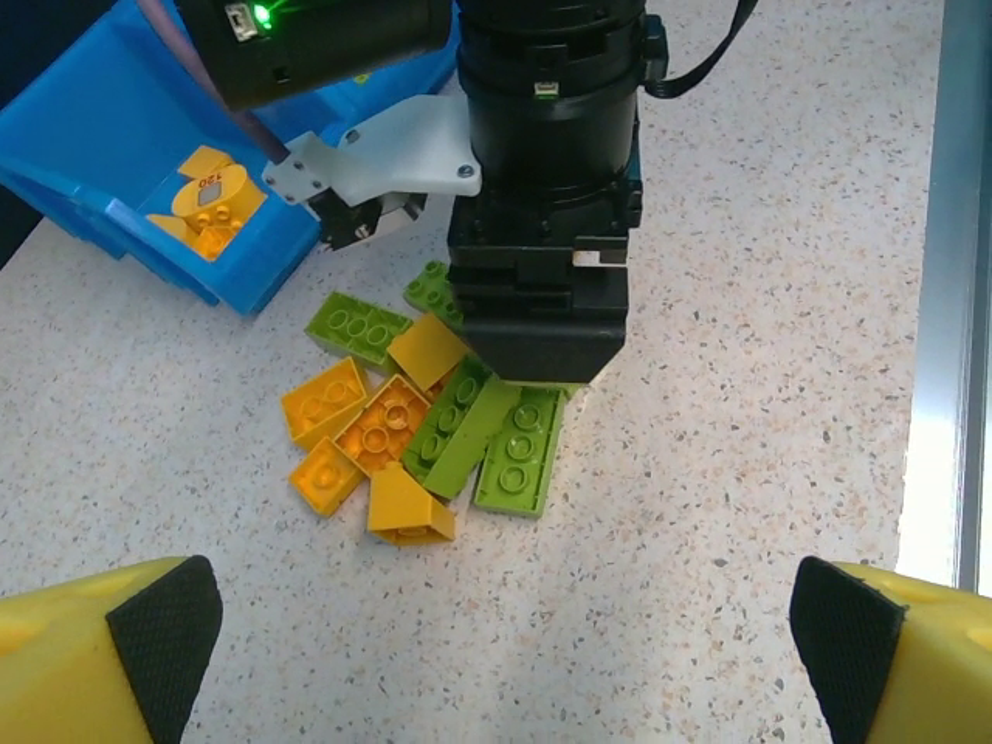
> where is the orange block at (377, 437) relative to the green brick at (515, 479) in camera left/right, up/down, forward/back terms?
70 mm left, 18 mm up, 21 mm forward
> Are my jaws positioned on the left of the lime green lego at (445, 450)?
no
